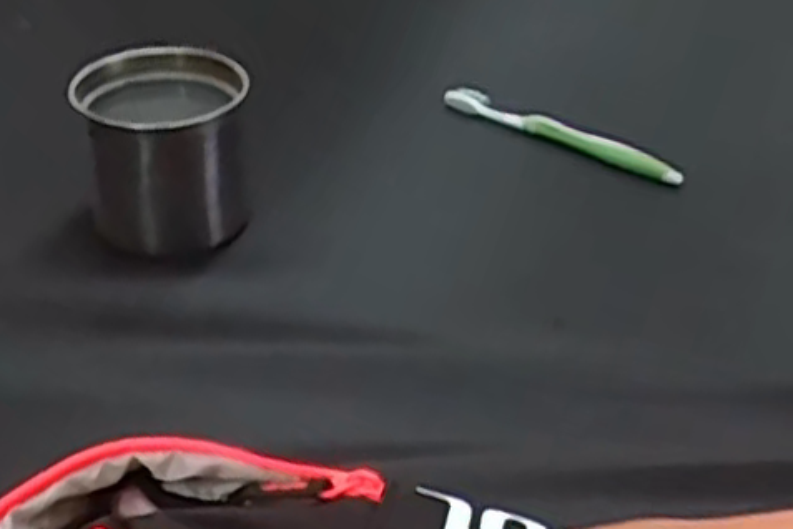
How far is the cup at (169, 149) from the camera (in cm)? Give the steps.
Edges: (157, 45), (157, 255)
Actual size ≈ 12.8 cm
Apparent size = 255 − 45 = 210 px
Focal length ≈ 1020 px
Depth = focal length × actual size ÷ apparent size = 1020 × 12.8 ÷ 210 = 62.2 cm
